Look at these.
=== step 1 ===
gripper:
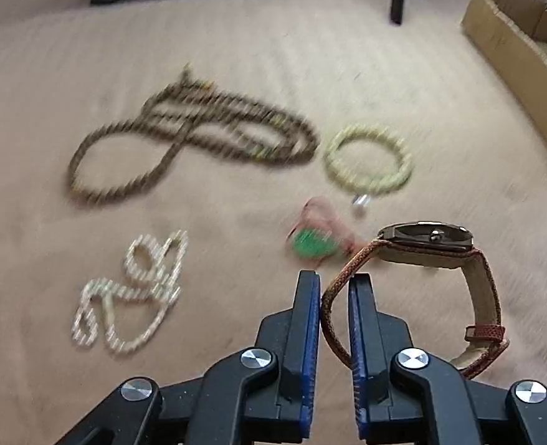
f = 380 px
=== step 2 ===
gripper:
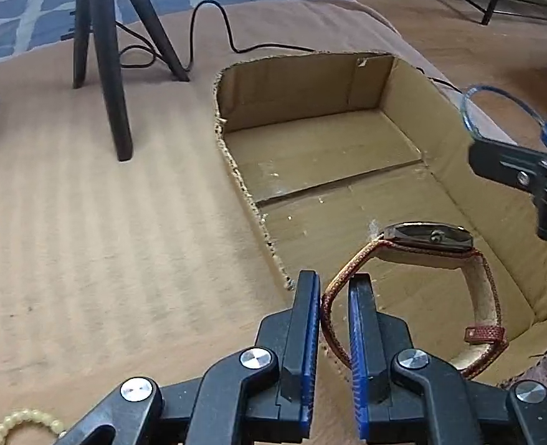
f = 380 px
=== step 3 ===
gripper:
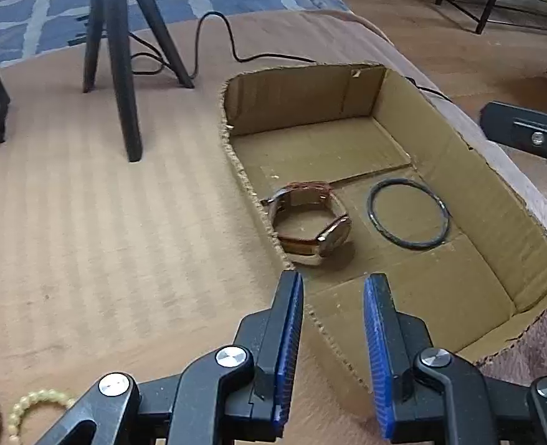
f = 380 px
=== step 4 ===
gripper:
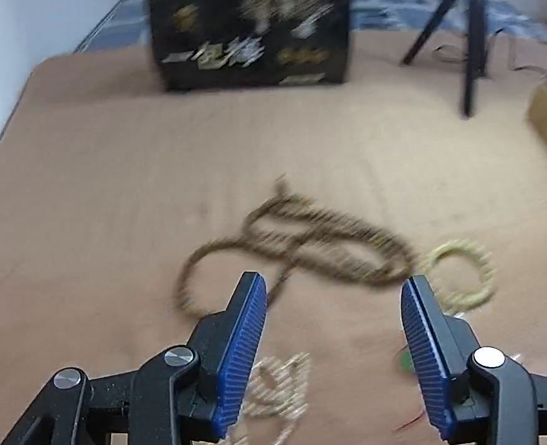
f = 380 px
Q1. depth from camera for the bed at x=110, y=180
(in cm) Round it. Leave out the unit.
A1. 35

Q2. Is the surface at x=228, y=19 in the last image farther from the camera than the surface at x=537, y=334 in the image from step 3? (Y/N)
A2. Y

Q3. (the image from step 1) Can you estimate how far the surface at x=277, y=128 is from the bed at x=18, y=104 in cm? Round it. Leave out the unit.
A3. 24

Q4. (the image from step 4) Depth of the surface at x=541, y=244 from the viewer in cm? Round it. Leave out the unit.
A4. 28

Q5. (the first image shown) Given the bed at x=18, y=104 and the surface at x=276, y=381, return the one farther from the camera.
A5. bed at x=18, y=104

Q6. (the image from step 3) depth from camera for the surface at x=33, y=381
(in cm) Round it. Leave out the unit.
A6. 20

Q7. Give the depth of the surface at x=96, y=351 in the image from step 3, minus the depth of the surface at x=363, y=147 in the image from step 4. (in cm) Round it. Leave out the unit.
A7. -15

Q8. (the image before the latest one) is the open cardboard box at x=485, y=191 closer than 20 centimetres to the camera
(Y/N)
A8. N

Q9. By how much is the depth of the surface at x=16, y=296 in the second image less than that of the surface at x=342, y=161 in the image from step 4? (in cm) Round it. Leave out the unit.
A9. 14

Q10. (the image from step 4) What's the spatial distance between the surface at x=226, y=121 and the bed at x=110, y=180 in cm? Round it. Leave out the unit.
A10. 14

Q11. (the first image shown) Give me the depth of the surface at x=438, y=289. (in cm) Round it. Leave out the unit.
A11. 21

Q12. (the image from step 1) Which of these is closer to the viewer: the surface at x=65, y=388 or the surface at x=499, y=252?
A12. surface at x=65, y=388

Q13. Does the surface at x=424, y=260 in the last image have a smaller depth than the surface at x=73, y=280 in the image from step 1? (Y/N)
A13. N

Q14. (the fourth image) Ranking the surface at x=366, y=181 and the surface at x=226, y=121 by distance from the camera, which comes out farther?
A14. surface at x=226, y=121

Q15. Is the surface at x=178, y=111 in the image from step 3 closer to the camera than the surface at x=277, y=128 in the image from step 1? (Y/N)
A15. N

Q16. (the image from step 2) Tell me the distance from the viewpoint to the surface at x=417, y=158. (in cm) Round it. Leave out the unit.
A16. 30

